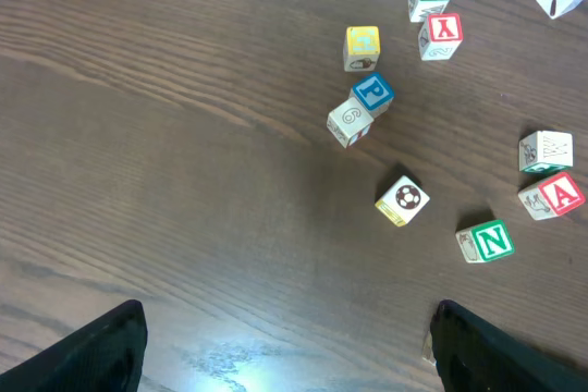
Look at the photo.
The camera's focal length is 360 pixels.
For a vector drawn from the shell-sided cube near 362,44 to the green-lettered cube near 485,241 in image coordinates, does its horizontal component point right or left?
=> right
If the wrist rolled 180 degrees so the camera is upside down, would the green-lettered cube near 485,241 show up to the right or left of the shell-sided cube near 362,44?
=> left
